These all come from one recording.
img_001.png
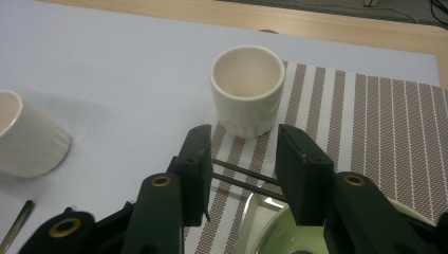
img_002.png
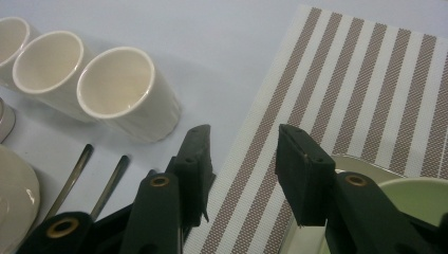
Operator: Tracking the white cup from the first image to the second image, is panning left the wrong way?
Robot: No.
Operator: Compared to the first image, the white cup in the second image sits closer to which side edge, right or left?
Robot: Left.
